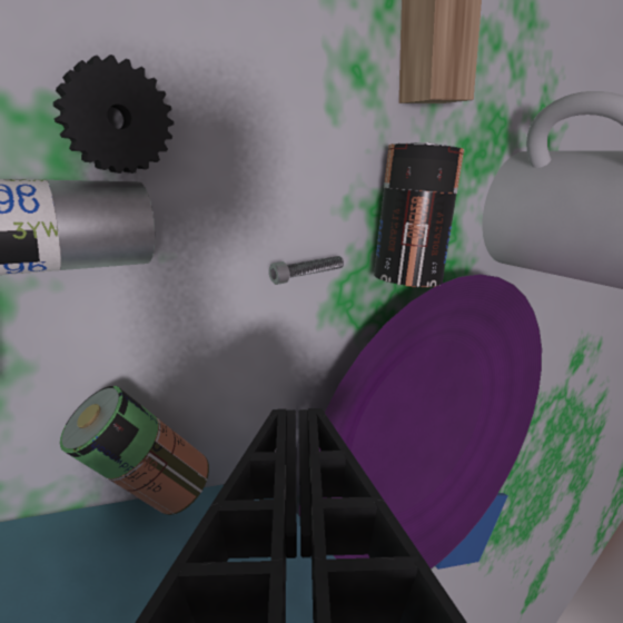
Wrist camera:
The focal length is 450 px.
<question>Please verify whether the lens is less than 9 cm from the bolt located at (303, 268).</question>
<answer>No.</answer>
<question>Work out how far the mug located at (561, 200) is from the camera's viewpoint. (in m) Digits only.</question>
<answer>0.229</answer>
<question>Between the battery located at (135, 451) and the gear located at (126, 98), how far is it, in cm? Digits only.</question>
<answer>11.3</answer>
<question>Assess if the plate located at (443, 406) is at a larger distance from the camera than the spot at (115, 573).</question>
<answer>Yes.</answer>
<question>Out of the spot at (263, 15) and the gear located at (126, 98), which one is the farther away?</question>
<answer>spot at (263, 15)</answer>
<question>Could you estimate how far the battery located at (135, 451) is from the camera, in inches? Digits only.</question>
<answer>6.0</answer>
